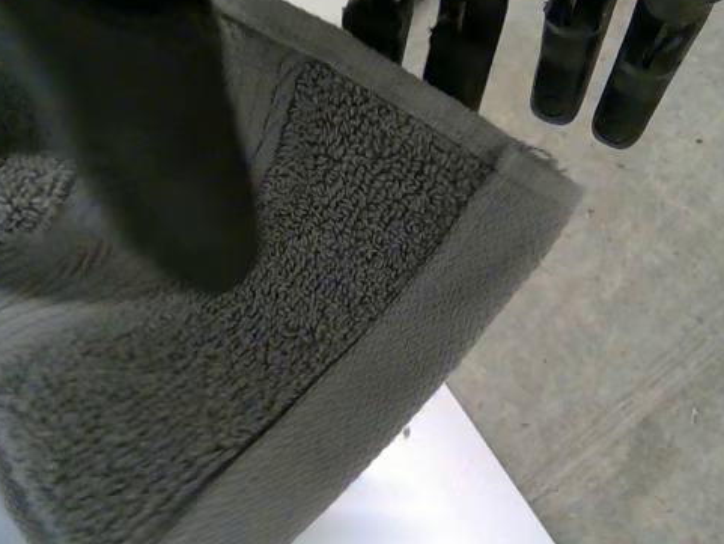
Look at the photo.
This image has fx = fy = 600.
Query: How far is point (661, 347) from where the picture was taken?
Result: 470 mm
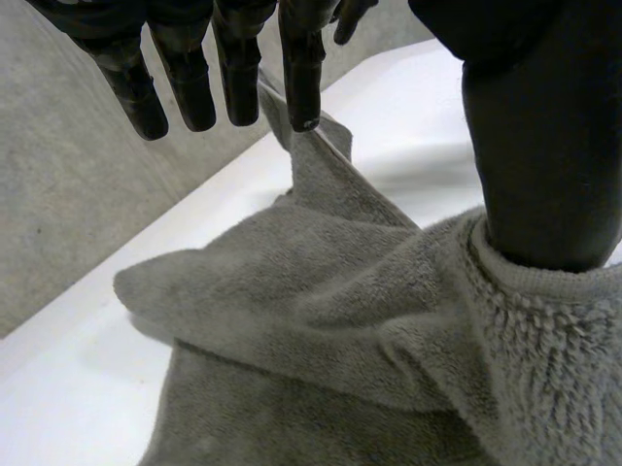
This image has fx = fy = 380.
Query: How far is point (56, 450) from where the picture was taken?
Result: 326 mm
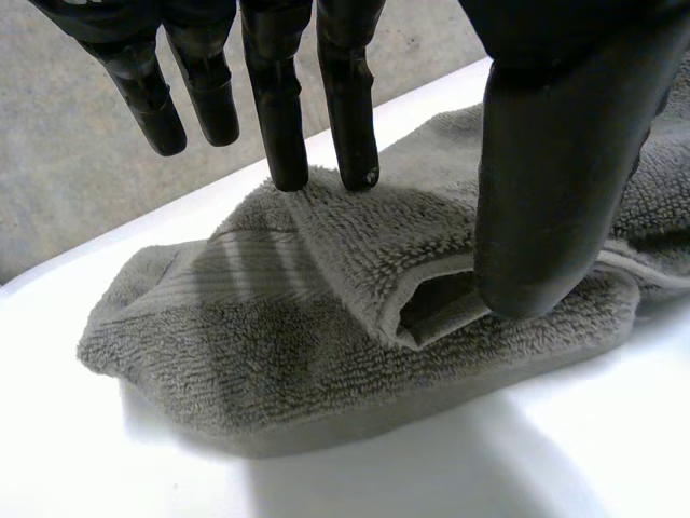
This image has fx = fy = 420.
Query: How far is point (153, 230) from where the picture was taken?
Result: 604 mm
